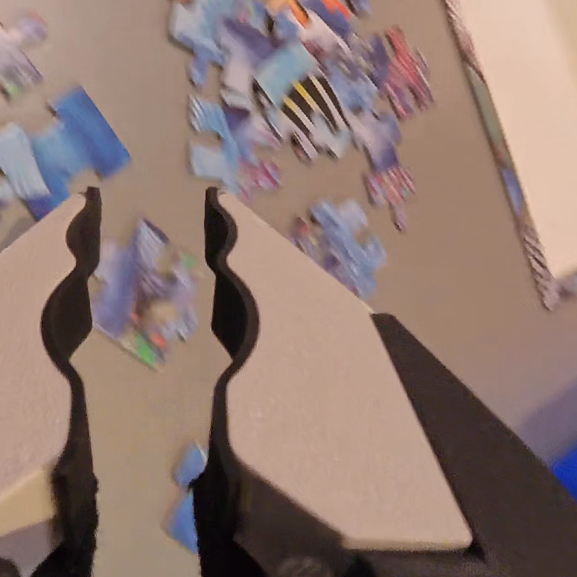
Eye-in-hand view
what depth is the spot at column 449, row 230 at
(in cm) The spot at column 449, row 230 sits about 34.4 cm away.
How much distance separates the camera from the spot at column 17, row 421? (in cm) Its depth is about 7.0 cm.
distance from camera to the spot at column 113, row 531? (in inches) Depth: 7.8 in.
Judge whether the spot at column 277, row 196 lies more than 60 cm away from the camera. no
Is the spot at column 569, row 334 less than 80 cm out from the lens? yes
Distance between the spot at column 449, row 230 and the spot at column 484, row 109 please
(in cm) About 8.8 cm, straight-line.
